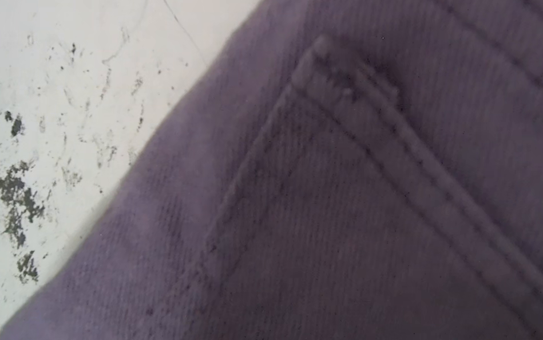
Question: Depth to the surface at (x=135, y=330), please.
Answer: 11 centimetres

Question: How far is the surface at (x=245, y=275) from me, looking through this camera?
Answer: 10 centimetres

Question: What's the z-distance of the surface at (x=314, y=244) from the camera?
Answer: 10 centimetres

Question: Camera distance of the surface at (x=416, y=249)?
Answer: 9 centimetres

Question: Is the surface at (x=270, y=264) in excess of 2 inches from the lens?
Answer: yep

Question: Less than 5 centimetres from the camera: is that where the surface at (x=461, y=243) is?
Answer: nope

